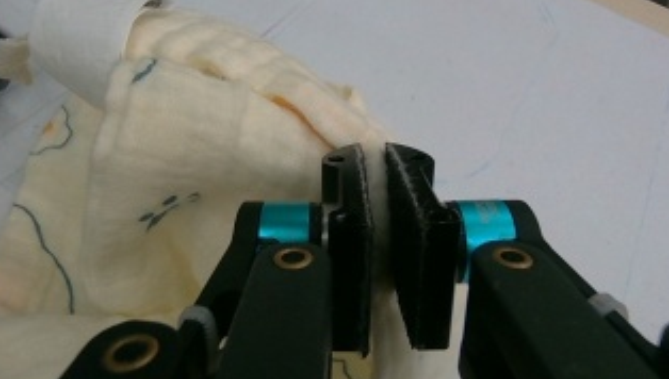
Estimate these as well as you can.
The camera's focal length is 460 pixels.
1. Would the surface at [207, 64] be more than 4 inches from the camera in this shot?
yep
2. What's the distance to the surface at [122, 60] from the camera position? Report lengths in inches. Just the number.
4.8
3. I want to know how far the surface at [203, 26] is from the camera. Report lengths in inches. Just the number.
5.4
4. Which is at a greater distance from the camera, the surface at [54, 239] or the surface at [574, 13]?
surface at [574, 13]
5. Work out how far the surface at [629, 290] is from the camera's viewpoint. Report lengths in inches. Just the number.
7.7
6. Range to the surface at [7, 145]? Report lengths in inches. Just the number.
7.4
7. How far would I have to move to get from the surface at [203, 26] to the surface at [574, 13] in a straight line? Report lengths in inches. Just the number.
10.1
